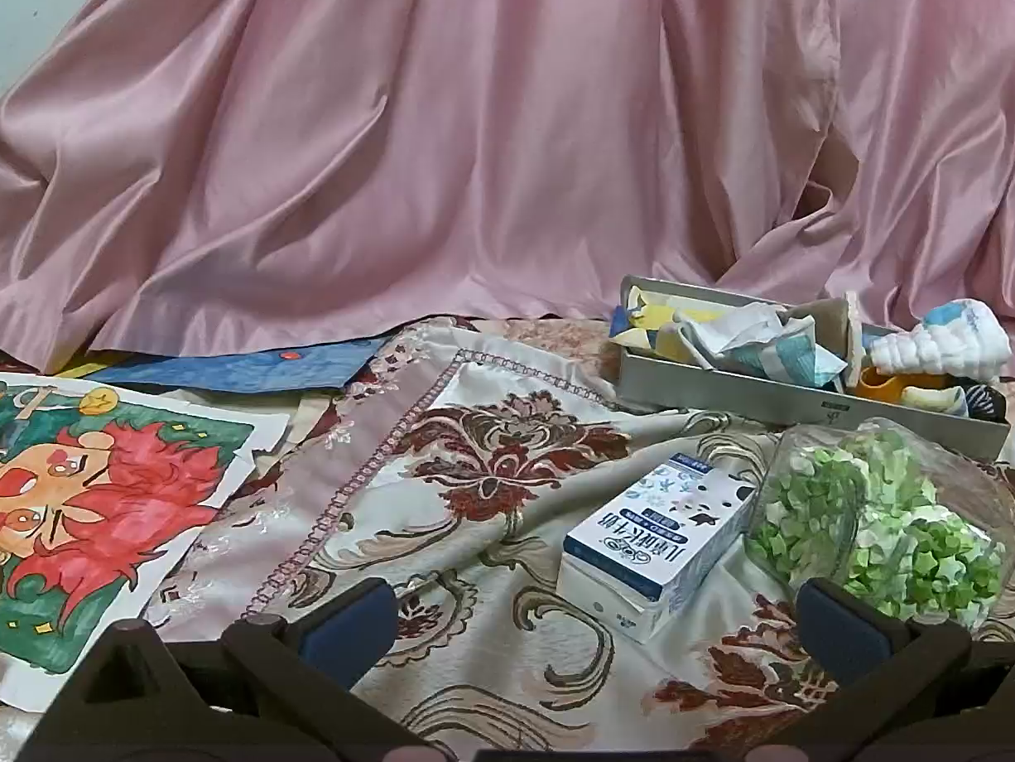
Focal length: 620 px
In this wrist photo, which way must the colored cartoon drawing be shifted sideways to sit at the horizontal centre?
1) right 2) left
Answer: 1
Is the blue-and-white milk carton at column 648, row 552 sitting left or right of the colored cartoon drawing in the photo?
1) right 2) left
Answer: 1
Is the blue-and-white milk carton at column 648, row 552 less wide than 30 millimetres?
1) Yes 2) No
Answer: 2
